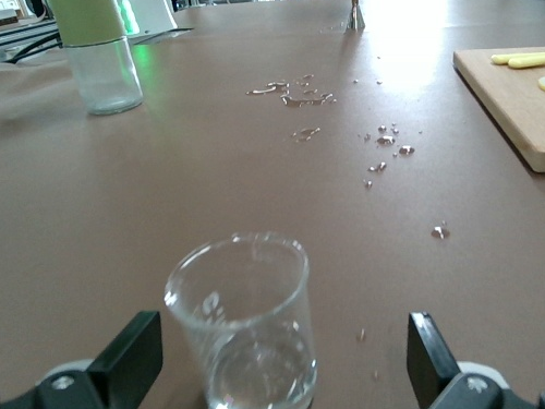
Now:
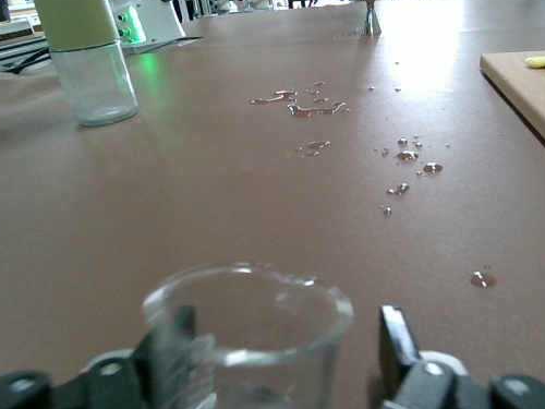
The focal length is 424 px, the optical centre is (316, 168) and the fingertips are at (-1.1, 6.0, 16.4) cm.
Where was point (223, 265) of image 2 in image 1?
[230, 236]
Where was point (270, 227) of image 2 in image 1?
[271, 200]
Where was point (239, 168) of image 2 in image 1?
[241, 152]
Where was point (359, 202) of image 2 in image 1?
[345, 178]
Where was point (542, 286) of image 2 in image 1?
[484, 236]
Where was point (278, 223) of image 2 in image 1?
[278, 196]
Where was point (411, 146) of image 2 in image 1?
[389, 132]
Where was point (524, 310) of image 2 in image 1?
[469, 252]
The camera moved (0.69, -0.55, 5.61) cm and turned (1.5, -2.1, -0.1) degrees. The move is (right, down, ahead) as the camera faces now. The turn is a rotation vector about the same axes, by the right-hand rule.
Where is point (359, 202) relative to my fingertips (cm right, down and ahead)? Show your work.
In image 1: (345, 178)
Lens distortion: small
Without the rotation = (345, 178) rotated by (-1.5, 2.1, 0.1) degrees = (361, 189)
Shift in y = 189 − 202 = -13 px
Pixels from centre = 189 − 168 = 21 px
Depth = (focal length × move down − pixels from centre × move ahead) / shift = (424 × (-0.55) − 21 × 5.61) / (-13) = (-233.2 − 117.81) / (-13) = -351.01 / (-13) = 27.0 cm
Right of the camera = (x − centre x) × depth / focal length = (359 − 316) × 27.0 / 424 = 2.7 cm
Down from the camera = (y − centre y) × depth / focal length = (202 − 168) × 27.0 / 424 = 2.2 cm
From the fingertips = (right, down, depth) − fingertips = (2.7, 2.2, 27.0) − (-1.1, 6.0, 16.4) = (3.8, -3.8, 10.6) cm
Is that point where the fingertips would close? no
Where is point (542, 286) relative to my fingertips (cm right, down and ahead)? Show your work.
In image 1: (484, 236)
Lens distortion: small
Without the rotation = (484, 236) rotated by (-1.5, 2.1, 0.1) degrees = (503, 249)
Shift in x = 503 − 542 = -39 px
Pixels from centre = 503 − 316 = 187 px
Depth = (focal length × move right − pixels from centre × move ahead) / shift = (424 × 0.69 − 187 × 5.61) / (-39) = (292.56 − 1049.07) / (-39) = -756.51 / (-39) = 19.4 cm
Right of the camera = (x − centre x) × depth / focal length = (542 − 316) × 19.4 / 424 = 10.3 cm
Down from the camera = (y − centre y) × depth / focal length = (286 − 168) × 19.4 / 424 = 5.4 cm
From the fingertips = (right, down, depth) − fingertips = (10.3, 5.4, 19.4) − (-1.1, 6.0, 16.4) = (11.4, -0.6, 3.0) cm
Is that point where the fingertips would close? no
